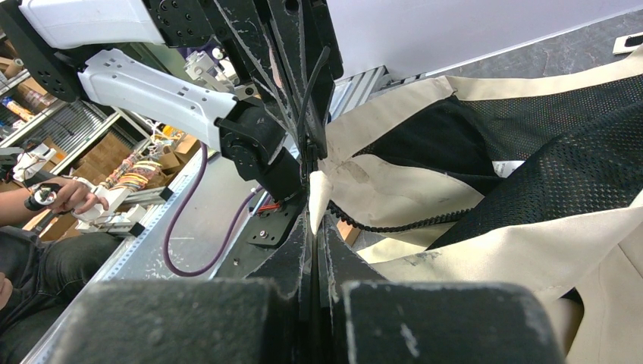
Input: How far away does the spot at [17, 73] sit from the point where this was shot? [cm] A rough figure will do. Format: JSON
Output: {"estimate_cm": 284}
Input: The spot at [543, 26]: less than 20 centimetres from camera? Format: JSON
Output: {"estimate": false}
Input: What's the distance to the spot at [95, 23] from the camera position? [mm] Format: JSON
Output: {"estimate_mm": 335}
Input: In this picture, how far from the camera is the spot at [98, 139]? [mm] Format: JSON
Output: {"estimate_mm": 3232}
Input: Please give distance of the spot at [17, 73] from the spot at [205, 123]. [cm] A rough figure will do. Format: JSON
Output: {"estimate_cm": 360}
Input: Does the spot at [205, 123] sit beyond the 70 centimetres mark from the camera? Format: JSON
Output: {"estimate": false}
